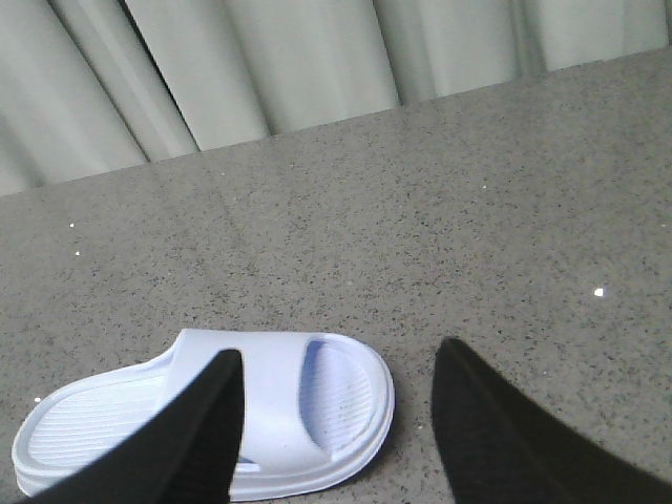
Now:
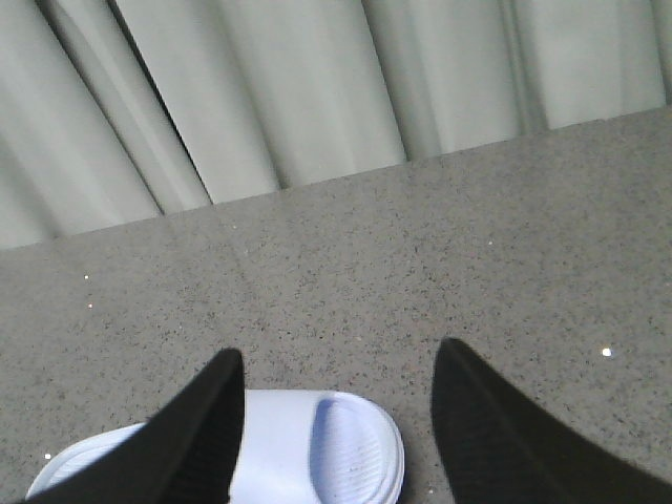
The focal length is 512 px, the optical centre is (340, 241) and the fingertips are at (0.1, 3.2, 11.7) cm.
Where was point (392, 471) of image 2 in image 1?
[381, 408]
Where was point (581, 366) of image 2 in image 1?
[573, 307]
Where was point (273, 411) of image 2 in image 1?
[263, 352]
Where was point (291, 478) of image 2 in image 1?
[281, 416]
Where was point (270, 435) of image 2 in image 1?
[260, 375]
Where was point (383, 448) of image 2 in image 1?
[373, 386]
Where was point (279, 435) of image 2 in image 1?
[269, 375]
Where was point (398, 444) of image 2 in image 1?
[388, 383]
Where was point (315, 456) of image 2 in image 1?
[305, 394]
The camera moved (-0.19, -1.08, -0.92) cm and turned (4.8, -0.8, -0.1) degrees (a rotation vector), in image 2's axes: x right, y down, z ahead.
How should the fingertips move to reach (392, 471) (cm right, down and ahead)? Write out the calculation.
Match in image 1: (381, 408)
Lens distortion: small, but the parallax is too slight for a reliable depth
Estimated depth ~ 27.5 cm
Right of the camera = (x - centre x) * depth / focal length = (392 - 340) * 27.5 / 512 = 2.8 cm
Down from the camera = (y - centre y) * depth / focal length = (471 - 241) * 27.5 / 512 = 12.4 cm
From the fingertips = (right, down, depth) - fingertips = (2.8, 12.4, 27.5) - (0.1, 3.2, 11.7) = (2.7, 9.2, 15.8) cm
Is that point where the fingertips would close? no
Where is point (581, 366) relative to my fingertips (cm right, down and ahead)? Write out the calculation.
Match in image 1: (573, 307)
Lens distortion: small
Corrected for the turn = (573, 307) rotated by (-4.8, 0.8, 0.1) degrees = (585, 352)
Shift in y = 352 - 366 = -14 px
Pixels from centre = 352 - 241 = 111 px
Depth = (focal length * move down - pixels from centre * move ahead) / shift = (512 * (-1.08) - 111 * (-0.92)) / (-14) = (-552.96 - (-102.12)) / (-14) = -450.84 / (-14) = 32.2 cm
Right of the camera ~ 15.0 cm
Down from the camera ~ 7.8 cm
From the fingertips = (right, down, depth) - fingertips = (15.0, 7.8, 32.2) - (0.1, 3.2, 11.7) = (14.9, 4.6, 20.5) cm
Is that point where the fingertips would close? no
